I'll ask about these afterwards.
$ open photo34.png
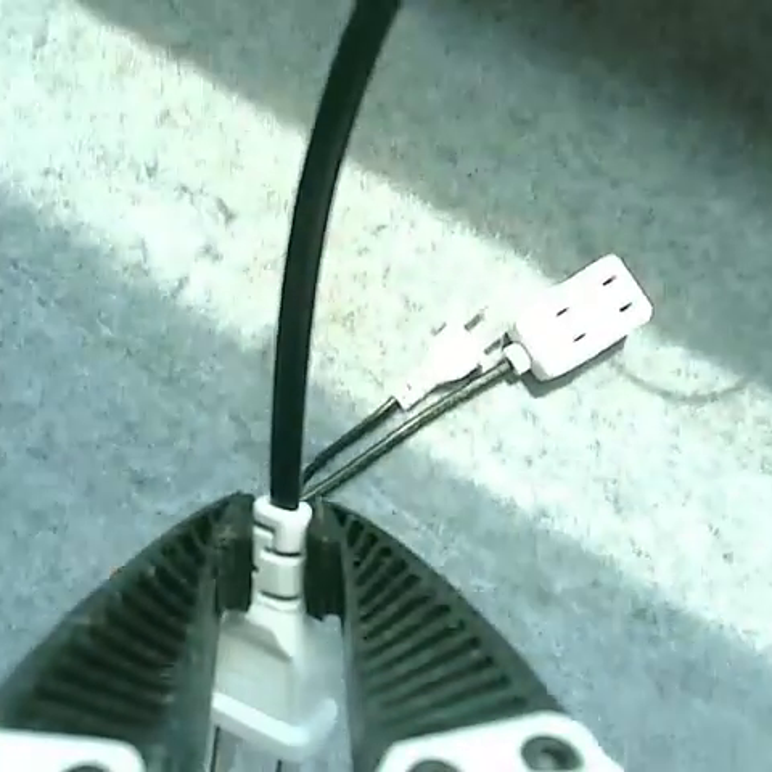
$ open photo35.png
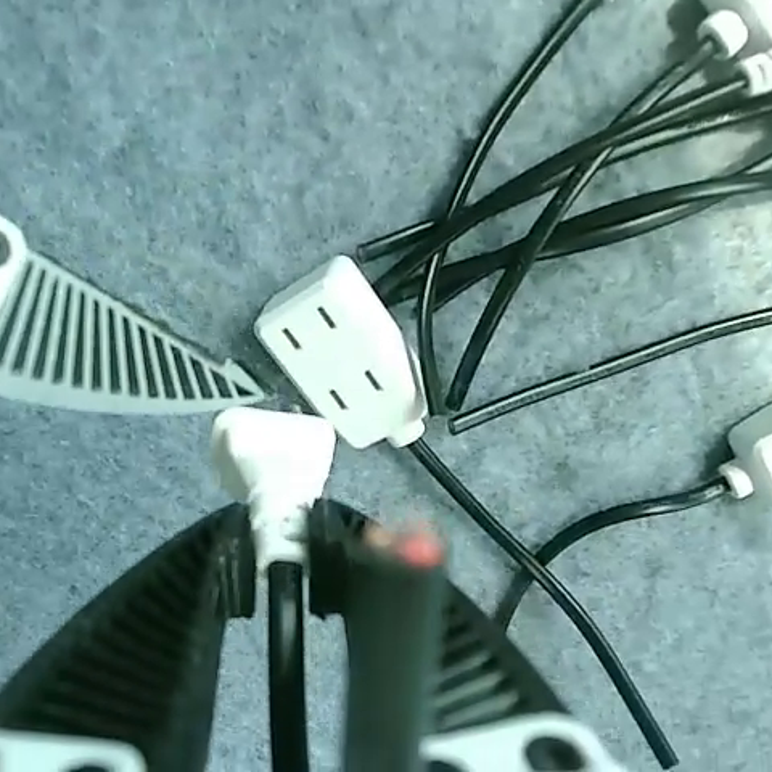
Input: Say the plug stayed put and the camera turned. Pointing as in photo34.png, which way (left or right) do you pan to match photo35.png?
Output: right
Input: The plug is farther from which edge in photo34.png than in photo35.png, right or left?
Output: left
